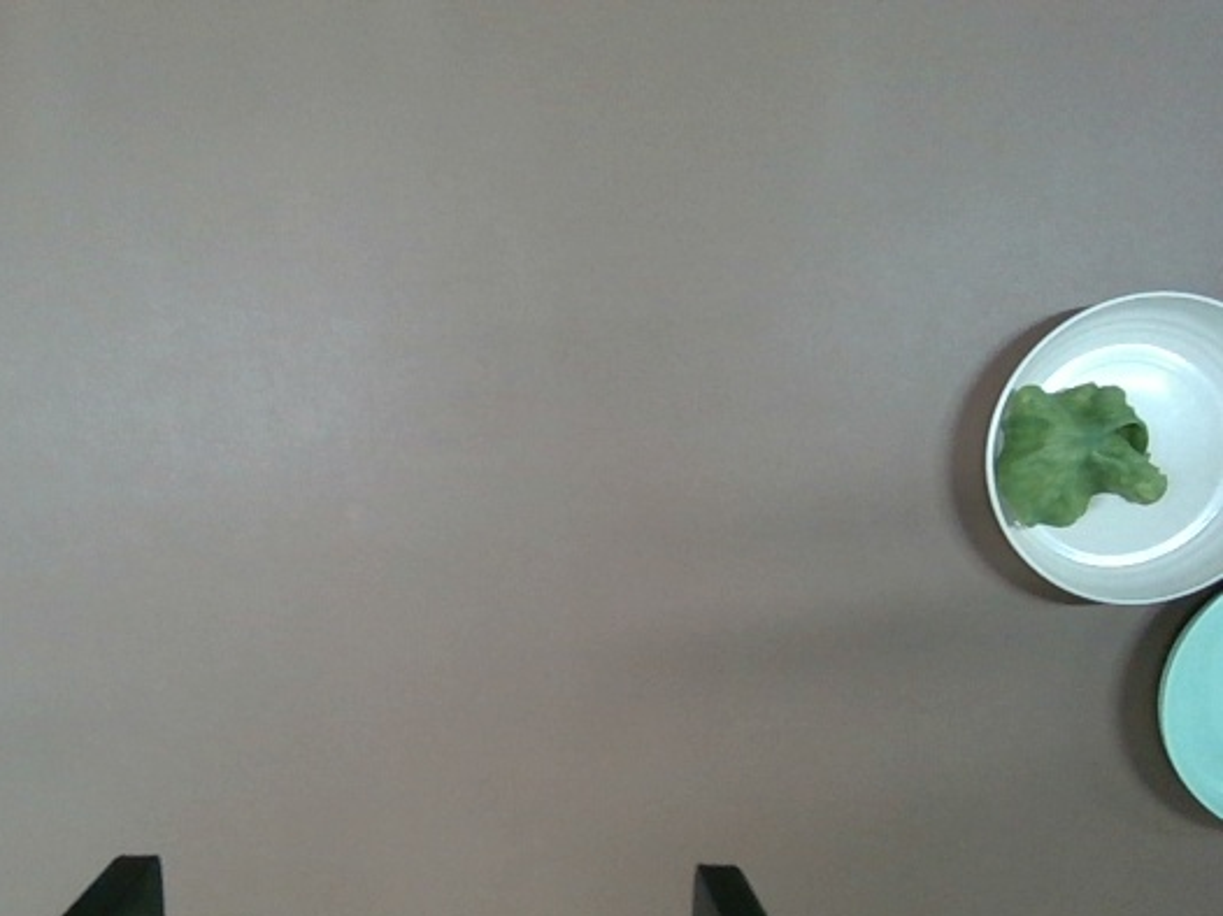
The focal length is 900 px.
Quick one: is the lettuce under 0.04 m wide?

no

Please compute the straight-line distance between the lettuce seen at <1075, 442> and the blue plate seen at <1179, 721>. No need to be exact.

around 0.21 m

